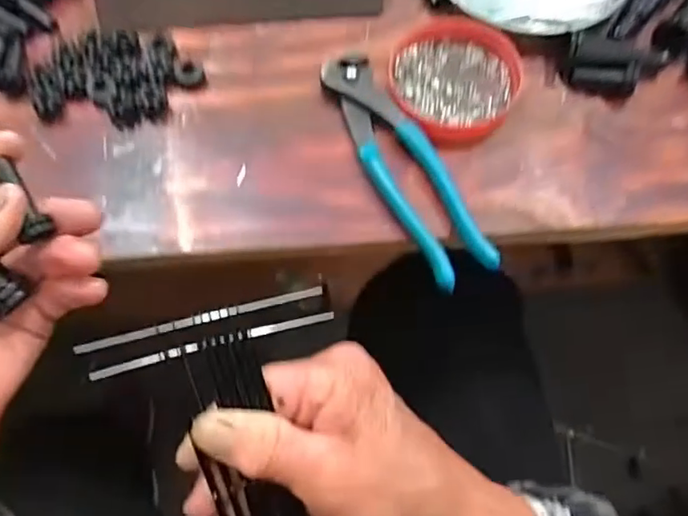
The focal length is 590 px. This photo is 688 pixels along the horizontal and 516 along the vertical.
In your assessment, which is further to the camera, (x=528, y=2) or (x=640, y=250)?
(x=640, y=250)

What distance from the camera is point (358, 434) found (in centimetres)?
22.4

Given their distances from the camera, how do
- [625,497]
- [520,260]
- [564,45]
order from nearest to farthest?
1. [564,45]
2. [625,497]
3. [520,260]

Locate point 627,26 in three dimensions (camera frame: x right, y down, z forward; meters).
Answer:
(0.183, -0.149, 0.402)

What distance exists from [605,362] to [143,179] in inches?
48.72

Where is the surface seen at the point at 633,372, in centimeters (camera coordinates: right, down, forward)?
(62.5, 25.0, 128.3)

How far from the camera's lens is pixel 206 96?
0.382 meters

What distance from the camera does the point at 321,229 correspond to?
13.93 inches

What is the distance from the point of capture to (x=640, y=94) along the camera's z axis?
398 mm

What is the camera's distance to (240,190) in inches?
14.25

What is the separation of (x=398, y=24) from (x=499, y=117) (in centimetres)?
9.7

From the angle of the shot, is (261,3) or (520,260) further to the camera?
(520,260)

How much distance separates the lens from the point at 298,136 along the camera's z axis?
37.6 cm

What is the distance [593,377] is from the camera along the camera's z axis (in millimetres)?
1347

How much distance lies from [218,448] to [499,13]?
33.1cm

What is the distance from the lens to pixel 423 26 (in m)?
0.406

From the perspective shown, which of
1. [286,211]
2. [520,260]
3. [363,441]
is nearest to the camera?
[363,441]

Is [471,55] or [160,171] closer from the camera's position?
[160,171]

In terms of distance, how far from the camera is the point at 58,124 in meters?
0.370

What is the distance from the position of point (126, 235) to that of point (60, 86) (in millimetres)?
113

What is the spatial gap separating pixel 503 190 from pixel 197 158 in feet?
0.616

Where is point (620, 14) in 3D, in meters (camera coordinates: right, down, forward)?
(0.180, -0.159, 0.406)

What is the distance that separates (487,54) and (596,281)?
40.84 inches
